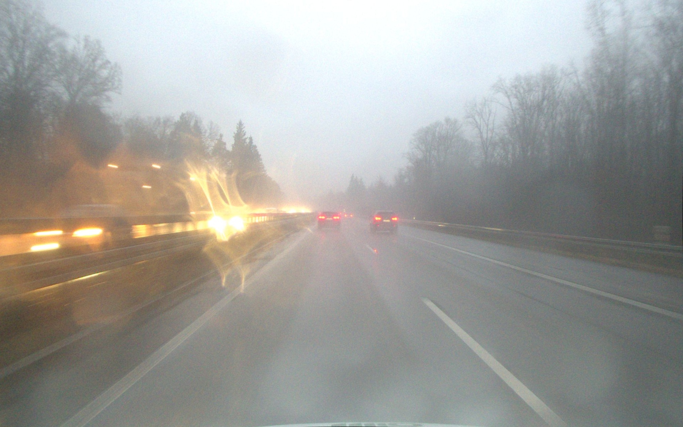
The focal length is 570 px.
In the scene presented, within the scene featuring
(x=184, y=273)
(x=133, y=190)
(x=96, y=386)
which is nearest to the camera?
(x=96, y=386)

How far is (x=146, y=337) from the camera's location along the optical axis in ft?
23.2

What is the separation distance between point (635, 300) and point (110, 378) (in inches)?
374

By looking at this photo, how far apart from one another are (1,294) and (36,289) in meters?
0.61

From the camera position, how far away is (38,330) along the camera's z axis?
20.3 feet

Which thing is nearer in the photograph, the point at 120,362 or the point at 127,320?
the point at 120,362

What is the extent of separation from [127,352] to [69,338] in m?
0.62

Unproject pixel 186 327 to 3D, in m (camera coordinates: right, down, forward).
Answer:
(-2.12, 1.48, 7.58)

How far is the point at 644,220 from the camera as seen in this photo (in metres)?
17.7

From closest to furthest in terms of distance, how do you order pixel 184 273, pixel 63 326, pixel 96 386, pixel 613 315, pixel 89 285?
pixel 96 386 < pixel 63 326 < pixel 89 285 < pixel 613 315 < pixel 184 273

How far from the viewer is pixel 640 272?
17648 millimetres

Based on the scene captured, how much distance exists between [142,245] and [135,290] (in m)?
2.34

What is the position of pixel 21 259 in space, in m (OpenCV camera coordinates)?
(-4.58, 0.66, 8.08)

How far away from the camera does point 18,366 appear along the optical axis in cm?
518

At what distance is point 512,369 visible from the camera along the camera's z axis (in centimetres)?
576

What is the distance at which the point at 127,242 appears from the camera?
1020 cm

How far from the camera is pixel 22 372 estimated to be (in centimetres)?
515

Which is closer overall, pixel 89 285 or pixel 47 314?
pixel 47 314

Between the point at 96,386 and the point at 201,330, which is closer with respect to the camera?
the point at 96,386

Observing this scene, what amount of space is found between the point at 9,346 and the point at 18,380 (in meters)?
0.86

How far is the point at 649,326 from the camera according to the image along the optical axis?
8130 millimetres

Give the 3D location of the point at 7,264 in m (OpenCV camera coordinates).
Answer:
(-4.45, 0.69, 7.53)

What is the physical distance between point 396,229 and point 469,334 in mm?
34501
